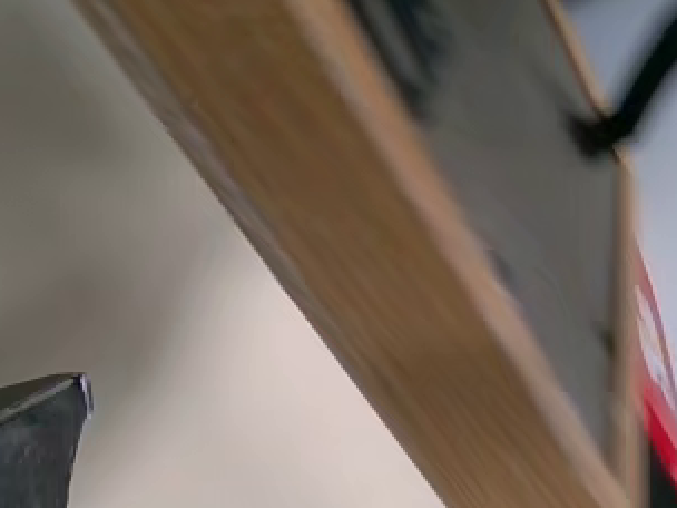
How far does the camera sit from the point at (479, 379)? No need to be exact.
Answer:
4 inches
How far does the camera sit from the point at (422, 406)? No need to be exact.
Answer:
5 inches
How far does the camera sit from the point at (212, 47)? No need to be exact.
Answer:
4 inches
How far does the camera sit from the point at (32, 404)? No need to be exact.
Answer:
3 inches
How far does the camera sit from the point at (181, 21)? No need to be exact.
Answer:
4 inches
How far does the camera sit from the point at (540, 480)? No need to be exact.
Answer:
5 inches
